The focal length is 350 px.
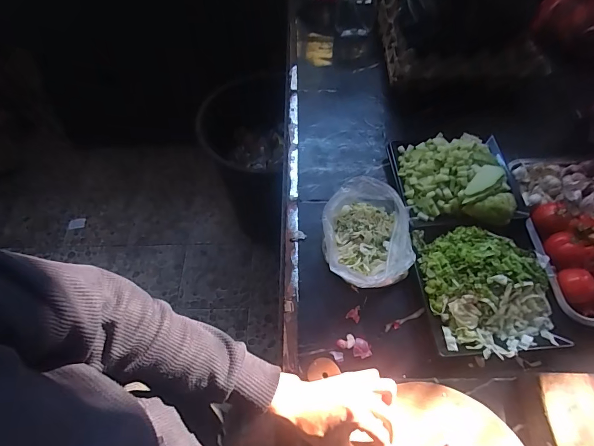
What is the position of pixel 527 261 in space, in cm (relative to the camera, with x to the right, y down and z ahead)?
(34.1, 5.7, 52.3)

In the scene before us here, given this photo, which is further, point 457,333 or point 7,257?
point 457,333

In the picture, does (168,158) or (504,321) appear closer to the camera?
(504,321)

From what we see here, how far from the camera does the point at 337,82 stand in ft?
2.72

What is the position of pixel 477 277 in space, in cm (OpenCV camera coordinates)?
(26.1, 7.9, 51.0)

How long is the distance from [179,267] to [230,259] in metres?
0.21

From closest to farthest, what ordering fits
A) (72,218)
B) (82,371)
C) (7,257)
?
(7,257), (82,371), (72,218)

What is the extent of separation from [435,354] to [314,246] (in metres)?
0.24

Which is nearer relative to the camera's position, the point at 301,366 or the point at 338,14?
the point at 301,366

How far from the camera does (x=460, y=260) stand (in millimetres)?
532

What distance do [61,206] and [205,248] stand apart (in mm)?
729

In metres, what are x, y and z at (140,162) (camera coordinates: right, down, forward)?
(-0.771, -0.297, 1.742)

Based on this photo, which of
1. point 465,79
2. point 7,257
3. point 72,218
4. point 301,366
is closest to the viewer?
point 7,257

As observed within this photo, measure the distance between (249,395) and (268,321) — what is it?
3.174ft

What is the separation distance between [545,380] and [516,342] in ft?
0.18

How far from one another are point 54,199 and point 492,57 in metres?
1.83

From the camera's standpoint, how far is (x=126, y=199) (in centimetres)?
167.1

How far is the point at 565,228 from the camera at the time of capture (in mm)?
549

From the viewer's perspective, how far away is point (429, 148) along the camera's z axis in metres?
0.65

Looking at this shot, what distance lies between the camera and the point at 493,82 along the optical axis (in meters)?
0.72

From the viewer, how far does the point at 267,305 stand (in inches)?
54.62

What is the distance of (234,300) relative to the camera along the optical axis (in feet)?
4.61

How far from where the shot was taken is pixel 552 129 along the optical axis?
2.485 ft
